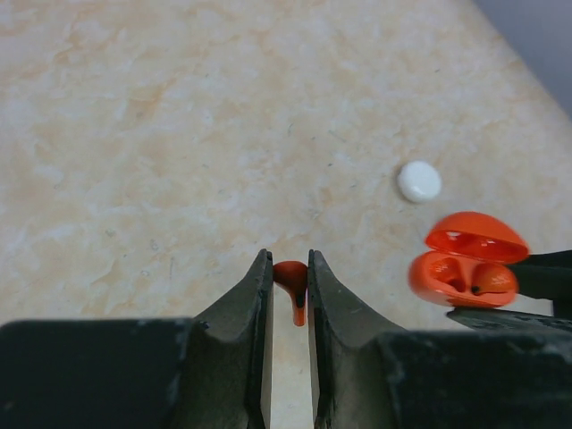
I want to know how far pixel (446, 110) is from the camera. Roughly is fine.
0.46 meters from the camera.
I want to know how far pixel (439, 164) is from the camera. Roughly is fine.
0.42 meters from the camera.
I want to know how far pixel (7, 238) is from the camera. Roughly is fine.
0.28 meters from the camera.
I want to know how far pixel (315, 263) is from the camera. Roughly is fine.
0.13 meters from the camera.
I want to know how far pixel (356, 71) is from the camera. Roughly is fine.
0.44 meters from the camera.
I want to know how far pixel (9, 314) is from the camera. Roughly is fine.
0.26 meters from the camera.
Where along the depth axis is pixel (241, 57), counting from the camera? Roughly is fine.
Somewhere near 0.40 meters.
